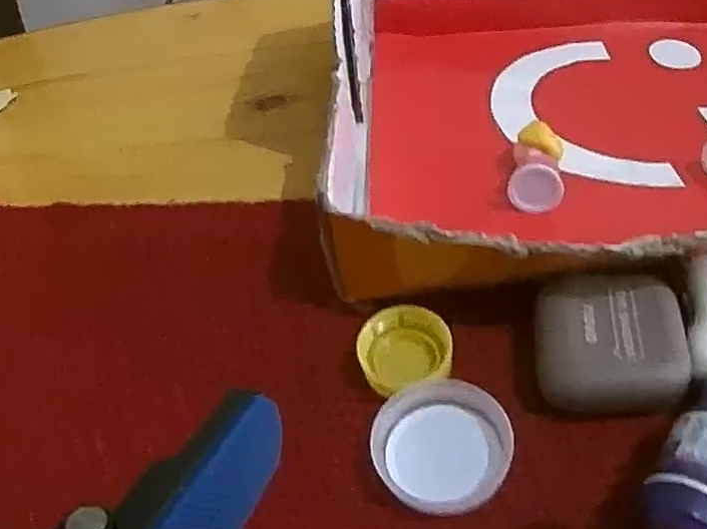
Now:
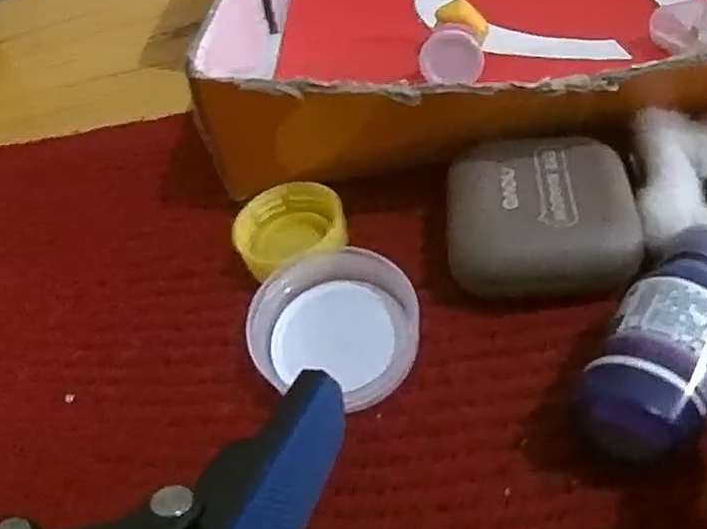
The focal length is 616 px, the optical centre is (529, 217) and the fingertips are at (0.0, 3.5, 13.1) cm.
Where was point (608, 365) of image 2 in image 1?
[664, 482]
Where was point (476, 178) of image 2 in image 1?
[562, 313]
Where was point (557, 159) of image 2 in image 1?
[627, 299]
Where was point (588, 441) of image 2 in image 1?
out of view
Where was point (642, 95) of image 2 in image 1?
[698, 249]
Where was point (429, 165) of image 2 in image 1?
[516, 286]
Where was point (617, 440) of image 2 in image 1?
out of view
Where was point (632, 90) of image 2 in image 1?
[692, 250]
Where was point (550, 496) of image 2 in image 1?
out of view
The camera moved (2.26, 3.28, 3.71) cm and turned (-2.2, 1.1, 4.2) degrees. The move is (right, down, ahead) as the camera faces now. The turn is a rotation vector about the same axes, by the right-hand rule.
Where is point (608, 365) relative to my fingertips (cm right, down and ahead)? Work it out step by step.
In image 1: (664, 482)
Lens distortion: too large to triangulate
Estimated depth ≈ 11.5 cm
Right of the camera = (x - centre x) · depth / focal length = (608 - 529) · 11.5 / 616 = 1.5 cm
Down from the camera = (y - centre y) · depth / focal length = (365 - 217) · 11.5 / 616 = 2.8 cm
From the fingertips = (right, down, depth) - fingertips = (1.5, 2.8, 11.5) - (0.0, 3.5, 13.1) = (1.5, -0.7, -1.6) cm
Between the fingers? maybe
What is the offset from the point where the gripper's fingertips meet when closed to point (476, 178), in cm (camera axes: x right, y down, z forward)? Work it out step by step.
In image 1: (562, 313)
Lens distortion: small
Corrected for the turn = (562, 313) rotated by (2.2, -1.1, -4.2) degrees = (556, 287)
Shift in y = 287 - 178 = 109 px
Pixels from centre = 287 - 217 = 70 px
Depth = (focal length · move down - pixels from centre · move ahead) / shift = (616 · 3.28 - 70 · 3.71) / 109 = (2020.48 - 259.7) / 109 = 1760.78 / 109 = 16.2 cm
Right of the camera = (x - centre x) · depth / focal length = (476 - 529) · 16.2 / 616 = -1.4 cm
Down from the camera = (y - centre y) · depth / focal length = (178 - 217) · 16.2 / 616 = -1.0 cm
From the fingertips = (right, down, depth) - fingertips = (-1.4, -1.0, 16.2) - (0.0, 3.5, 13.1) = (-1.4, -4.5, 3.1) cm
Between the fingers? no
